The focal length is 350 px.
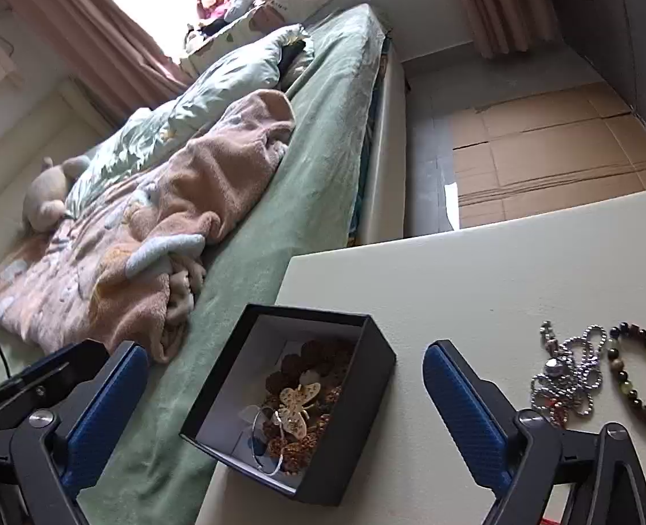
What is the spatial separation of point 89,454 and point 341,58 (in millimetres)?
929

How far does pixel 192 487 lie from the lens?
23.6cm

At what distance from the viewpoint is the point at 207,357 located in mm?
330

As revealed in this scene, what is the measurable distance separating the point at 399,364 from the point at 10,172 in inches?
91.82

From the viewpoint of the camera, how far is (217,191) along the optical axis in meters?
0.477

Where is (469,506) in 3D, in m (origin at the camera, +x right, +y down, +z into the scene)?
(0.087, 0.139, 0.153)

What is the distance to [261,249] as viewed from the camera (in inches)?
16.04

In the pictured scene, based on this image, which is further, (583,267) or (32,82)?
(32,82)

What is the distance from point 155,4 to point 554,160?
2.308m

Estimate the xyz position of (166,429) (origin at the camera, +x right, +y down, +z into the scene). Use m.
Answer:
(-0.143, 0.161, 0.284)

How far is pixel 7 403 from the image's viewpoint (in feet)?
0.269

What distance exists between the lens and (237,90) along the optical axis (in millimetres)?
730

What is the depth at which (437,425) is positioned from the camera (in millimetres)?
197

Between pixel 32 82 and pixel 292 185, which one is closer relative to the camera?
pixel 292 185

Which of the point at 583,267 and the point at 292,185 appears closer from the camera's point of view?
the point at 583,267

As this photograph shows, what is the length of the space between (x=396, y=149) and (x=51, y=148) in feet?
6.994

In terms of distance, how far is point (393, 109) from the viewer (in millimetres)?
964
